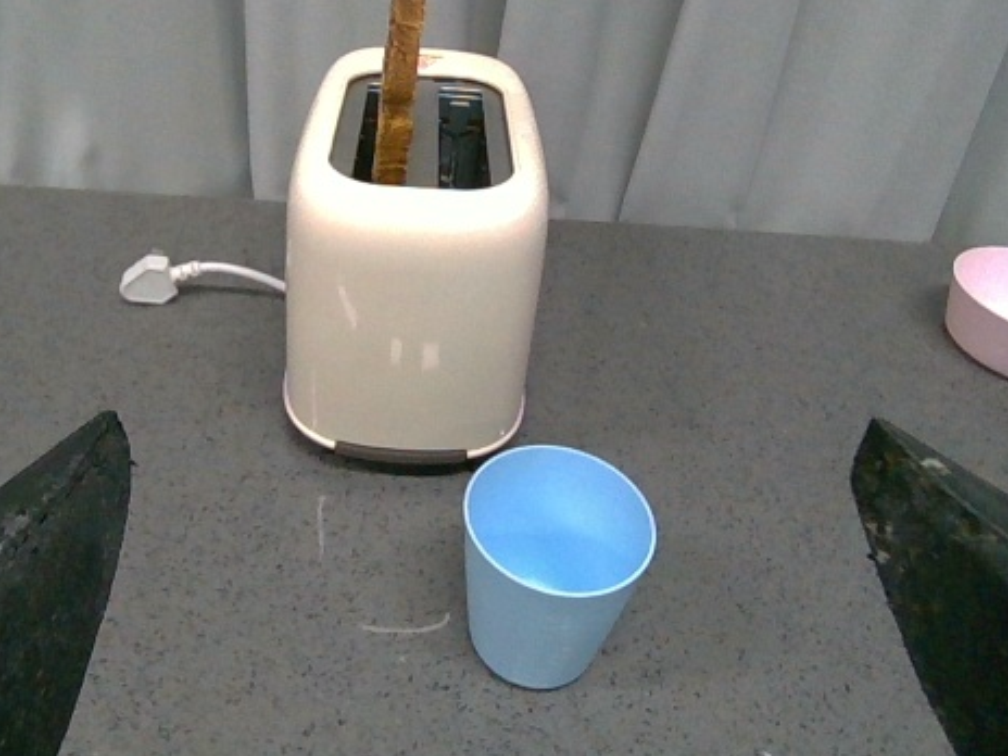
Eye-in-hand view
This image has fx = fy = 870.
How much is the width of the cup at (559,524), in cm? Round it. Write numbers in words.
Seven centimetres
At what distance from the camera does the cup at (559,524) appear, in cm? Round it. Write numbers in words.
Forty centimetres
